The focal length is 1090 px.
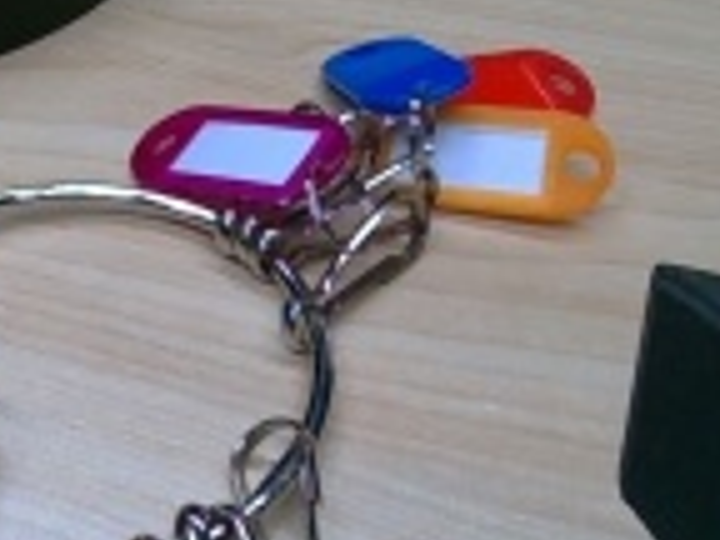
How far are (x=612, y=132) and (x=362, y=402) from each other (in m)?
0.092

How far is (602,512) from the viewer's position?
0.544ft

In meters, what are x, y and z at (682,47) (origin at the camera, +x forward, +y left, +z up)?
(0.262, -0.071, 0.050)

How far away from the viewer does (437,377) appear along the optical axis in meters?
0.181

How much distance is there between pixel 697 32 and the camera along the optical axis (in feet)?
0.876

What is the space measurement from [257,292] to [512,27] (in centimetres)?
10.7

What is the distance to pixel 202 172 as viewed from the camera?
20.0 cm

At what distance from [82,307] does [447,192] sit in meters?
0.071

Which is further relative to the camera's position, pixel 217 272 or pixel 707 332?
pixel 217 272

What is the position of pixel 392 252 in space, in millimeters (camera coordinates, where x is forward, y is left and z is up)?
(199, -5, 3)

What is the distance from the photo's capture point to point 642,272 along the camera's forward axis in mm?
205

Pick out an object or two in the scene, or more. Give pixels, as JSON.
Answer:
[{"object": "key ring", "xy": [102, 392]}]

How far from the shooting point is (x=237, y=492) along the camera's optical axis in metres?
0.158

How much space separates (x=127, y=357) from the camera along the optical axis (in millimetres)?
176

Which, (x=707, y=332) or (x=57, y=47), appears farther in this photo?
(x=57, y=47)

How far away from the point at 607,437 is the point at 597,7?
13.1 cm

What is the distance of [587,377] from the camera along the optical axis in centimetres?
18.5
